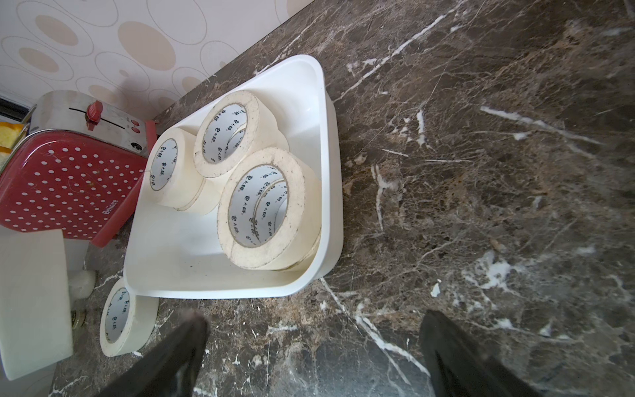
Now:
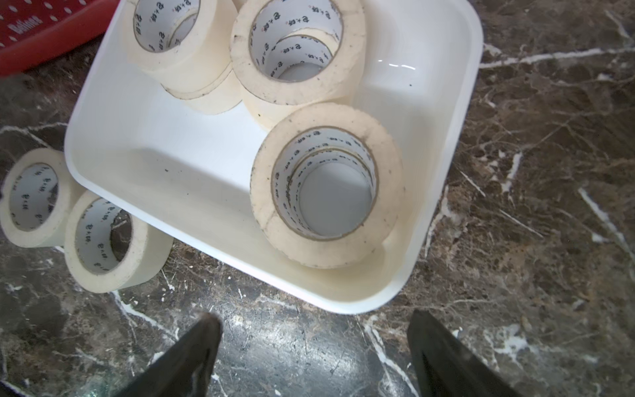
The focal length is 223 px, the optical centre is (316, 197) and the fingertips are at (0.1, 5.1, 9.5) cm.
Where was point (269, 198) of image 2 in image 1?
[229, 234]
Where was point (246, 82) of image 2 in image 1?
[204, 173]
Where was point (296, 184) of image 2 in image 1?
[264, 223]
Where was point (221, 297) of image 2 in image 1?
[241, 343]
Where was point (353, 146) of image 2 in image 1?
[277, 173]
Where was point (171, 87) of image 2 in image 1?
[178, 206]
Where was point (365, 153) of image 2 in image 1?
[279, 171]
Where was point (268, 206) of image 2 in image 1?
[229, 240]
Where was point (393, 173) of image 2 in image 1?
[294, 171]
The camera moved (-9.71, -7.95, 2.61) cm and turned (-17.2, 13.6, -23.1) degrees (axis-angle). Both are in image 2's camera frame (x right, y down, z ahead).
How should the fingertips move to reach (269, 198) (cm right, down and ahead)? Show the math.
In image 1: (229, 234)
Lens distortion: small
With the camera's turn undone = (229, 234) rotated by (17.2, -13.6, 23.1) degrees = (164, 113)
Disparity in x = 164 - 269 = -105 px
Pixels from centre = 164 - 316 = -152 px
Depth = (focal length * move right - pixels from centre * move ahead) / disparity = (223 * (-9.71) - (-152) * 2.61) / (-105) = (-2165.33 - (-396.72)) / (-105) = -1768.61 / (-105) = 16.8 cm
Right of the camera = (x - centre x) * depth / focal length = (269 - 316) * 16.8 / 223 = -3.5 cm
Down from the camera = (y - centre y) * depth / focal length = (198 - 197) * 16.8 / 223 = 0.1 cm
Offset = (right, down, depth) - fingertips = (-3.5, 0.1, 16.8) - (0.1, 5.1, 9.5) = (-3.6, -5.0, 7.3) cm
Between the fingers? no
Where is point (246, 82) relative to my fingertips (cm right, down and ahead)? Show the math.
In image 1: (204, 173)
Lens distortion: small
With the camera's turn undone = (204, 173) rotated by (17.2, -13.6, 23.1) degrees = (149, 21)
Disparity in x = 149 - 246 = -97 px
Pixels from centre = 149 - 316 = -167 px
Depth = (focal length * move right - pixels from centre * move ahead) / disparity = (223 * (-9.71) - (-167) * 2.61) / (-97) = (-2165.33 - (-435.87)) / (-97) = -1729.46 / (-97) = 17.8 cm
Right of the camera ~ -5.6 cm
Down from the camera ~ -8.5 cm
Offset = (right, down, depth) - fingertips = (-5.6, -8.5, 17.8) - (0.1, 5.1, 9.5) = (-5.7, -13.6, 8.3) cm
Between the fingers? no
